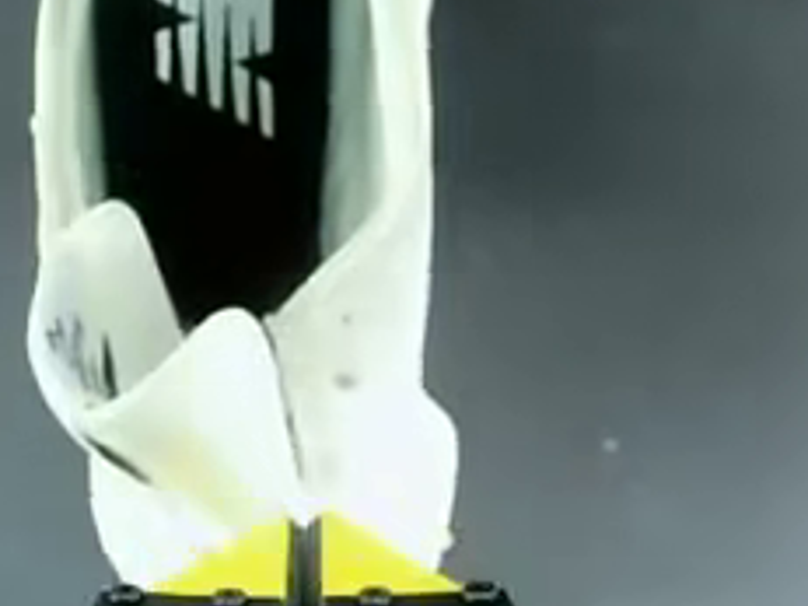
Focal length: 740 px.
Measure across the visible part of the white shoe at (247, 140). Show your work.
True span ≈ 8.1 cm
Edges: (35, 149), (427, 134)
Span in pixels = √((427 − 35)² + (149 − 134)²) = 392 px
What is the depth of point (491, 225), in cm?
22.2
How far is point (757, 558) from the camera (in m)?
0.231
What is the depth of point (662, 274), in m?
0.219
